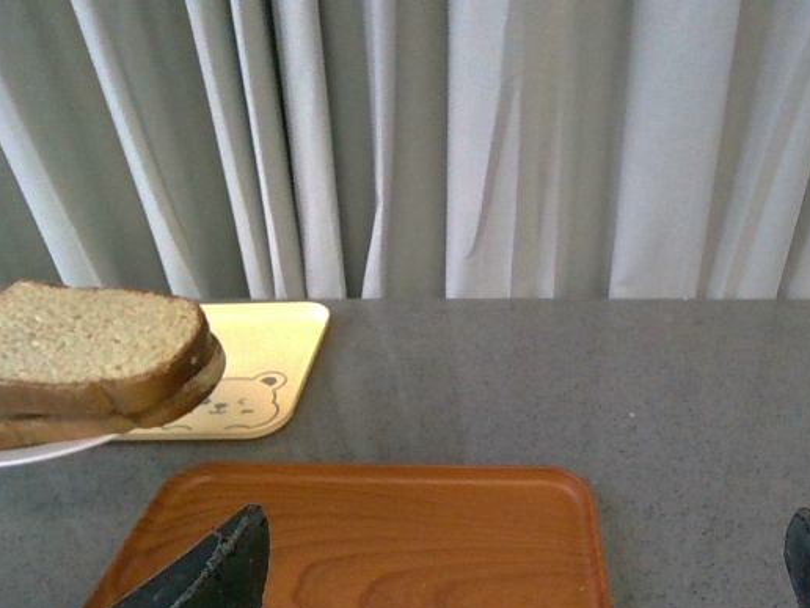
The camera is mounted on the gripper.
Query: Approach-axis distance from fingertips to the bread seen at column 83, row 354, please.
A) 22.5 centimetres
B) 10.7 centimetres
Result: A)
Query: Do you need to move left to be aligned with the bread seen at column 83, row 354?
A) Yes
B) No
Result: A)
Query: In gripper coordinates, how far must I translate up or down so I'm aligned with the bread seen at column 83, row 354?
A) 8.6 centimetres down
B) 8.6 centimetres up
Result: A)
